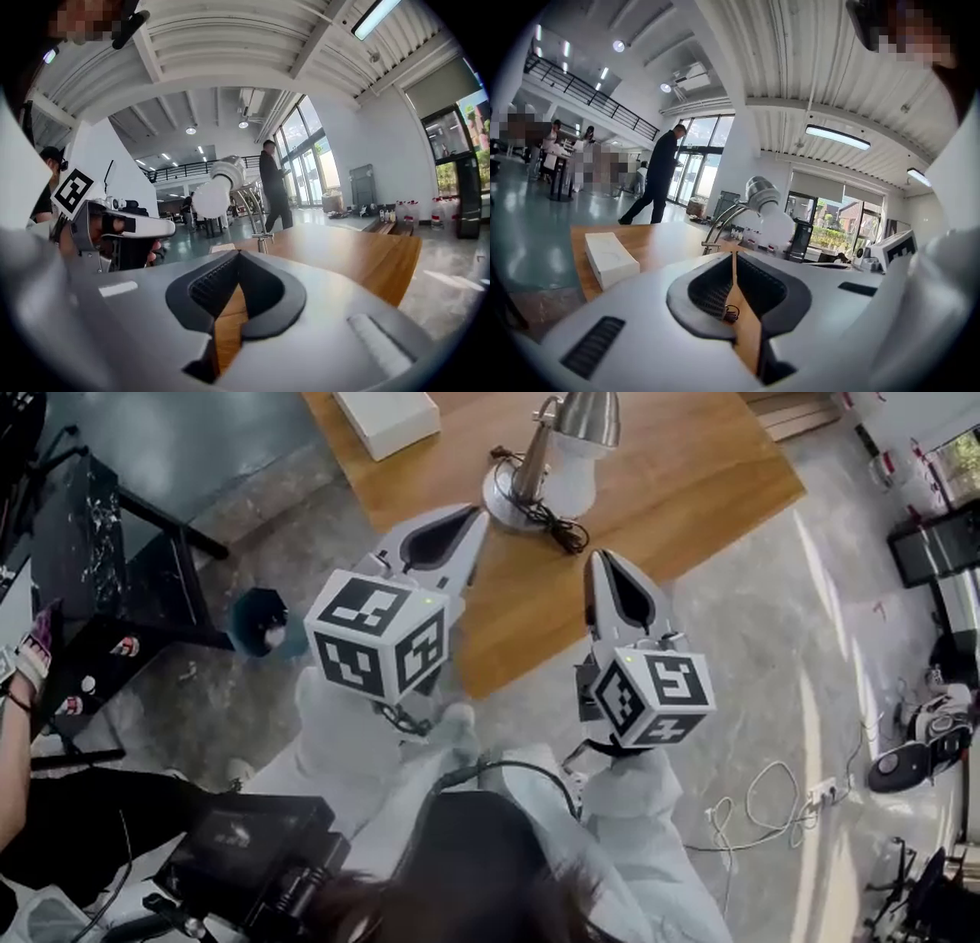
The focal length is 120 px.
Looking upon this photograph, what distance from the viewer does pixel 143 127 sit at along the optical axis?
5.29m

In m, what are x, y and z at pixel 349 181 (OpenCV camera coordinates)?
(2.936, -0.343, 2.487)

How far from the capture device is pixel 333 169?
3.26 meters

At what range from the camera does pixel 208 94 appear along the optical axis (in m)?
4.92

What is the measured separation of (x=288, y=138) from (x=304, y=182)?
8.184ft

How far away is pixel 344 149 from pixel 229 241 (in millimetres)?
3918

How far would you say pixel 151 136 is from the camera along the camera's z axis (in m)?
6.35

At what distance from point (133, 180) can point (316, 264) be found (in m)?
4.99

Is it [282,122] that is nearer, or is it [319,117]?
[319,117]

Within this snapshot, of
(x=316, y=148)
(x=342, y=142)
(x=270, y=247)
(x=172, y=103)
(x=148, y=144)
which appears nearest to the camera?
(x=270, y=247)

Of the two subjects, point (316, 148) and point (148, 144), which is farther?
point (148, 144)

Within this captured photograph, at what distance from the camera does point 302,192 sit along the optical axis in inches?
203.88

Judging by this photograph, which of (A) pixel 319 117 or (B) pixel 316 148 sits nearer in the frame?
(A) pixel 319 117

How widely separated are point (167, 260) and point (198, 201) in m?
2.44

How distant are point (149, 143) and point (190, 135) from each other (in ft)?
9.82

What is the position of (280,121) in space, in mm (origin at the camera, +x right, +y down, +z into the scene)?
(2076, -3939, 5469)

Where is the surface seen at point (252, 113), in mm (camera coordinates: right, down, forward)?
(559, -4410, 5567)

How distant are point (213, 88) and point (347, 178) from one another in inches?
274.82

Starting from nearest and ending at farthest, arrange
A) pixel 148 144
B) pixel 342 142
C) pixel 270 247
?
1. pixel 270 247
2. pixel 342 142
3. pixel 148 144

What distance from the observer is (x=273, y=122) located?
5.78m

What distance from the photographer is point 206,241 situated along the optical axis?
2.72 m

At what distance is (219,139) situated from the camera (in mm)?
7485

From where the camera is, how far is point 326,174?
3642 mm
